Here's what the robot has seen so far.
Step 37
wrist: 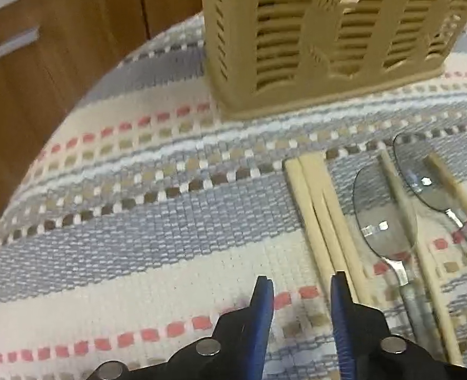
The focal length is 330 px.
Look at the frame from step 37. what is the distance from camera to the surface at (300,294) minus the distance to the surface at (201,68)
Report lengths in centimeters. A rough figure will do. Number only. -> -8
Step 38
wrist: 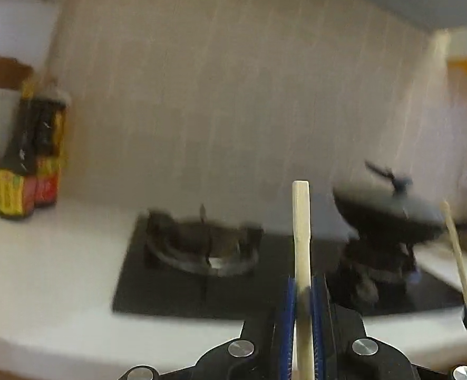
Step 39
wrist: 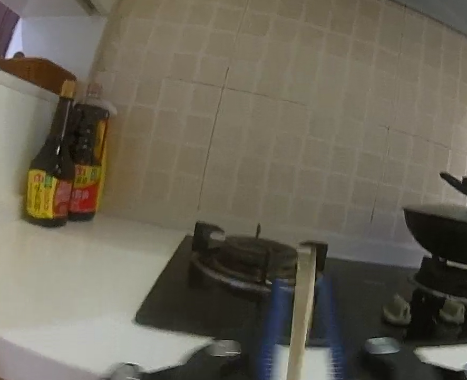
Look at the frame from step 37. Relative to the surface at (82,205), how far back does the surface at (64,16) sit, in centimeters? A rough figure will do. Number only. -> 7
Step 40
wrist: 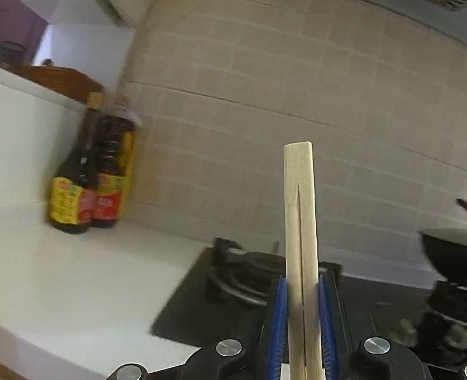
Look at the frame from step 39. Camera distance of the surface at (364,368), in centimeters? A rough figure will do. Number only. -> 7
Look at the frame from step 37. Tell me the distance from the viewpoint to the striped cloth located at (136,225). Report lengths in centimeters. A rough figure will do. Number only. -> 16
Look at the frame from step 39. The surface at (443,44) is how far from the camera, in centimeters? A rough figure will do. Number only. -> 77
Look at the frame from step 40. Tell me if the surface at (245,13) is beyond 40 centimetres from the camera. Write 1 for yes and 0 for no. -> 1
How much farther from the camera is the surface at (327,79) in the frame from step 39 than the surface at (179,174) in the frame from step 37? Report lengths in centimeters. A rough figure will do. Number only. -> 60
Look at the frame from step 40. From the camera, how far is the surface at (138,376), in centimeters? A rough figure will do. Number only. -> 7
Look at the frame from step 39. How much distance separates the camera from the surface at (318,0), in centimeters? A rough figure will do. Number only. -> 76
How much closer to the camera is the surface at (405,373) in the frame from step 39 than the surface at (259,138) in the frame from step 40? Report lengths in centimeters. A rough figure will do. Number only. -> 74
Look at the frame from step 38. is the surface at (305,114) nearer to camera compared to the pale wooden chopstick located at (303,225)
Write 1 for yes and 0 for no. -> 0
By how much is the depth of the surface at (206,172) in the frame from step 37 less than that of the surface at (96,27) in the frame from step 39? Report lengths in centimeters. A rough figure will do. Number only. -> 56
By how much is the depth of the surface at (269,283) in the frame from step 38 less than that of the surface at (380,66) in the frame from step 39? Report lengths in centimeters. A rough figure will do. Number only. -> 24
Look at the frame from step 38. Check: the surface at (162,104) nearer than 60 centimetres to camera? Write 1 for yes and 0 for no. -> 0
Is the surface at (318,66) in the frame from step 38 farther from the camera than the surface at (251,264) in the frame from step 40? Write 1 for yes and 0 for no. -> 1
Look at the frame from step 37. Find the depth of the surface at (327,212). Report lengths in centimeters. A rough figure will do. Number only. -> 16
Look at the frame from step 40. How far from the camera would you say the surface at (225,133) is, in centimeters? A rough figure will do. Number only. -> 81
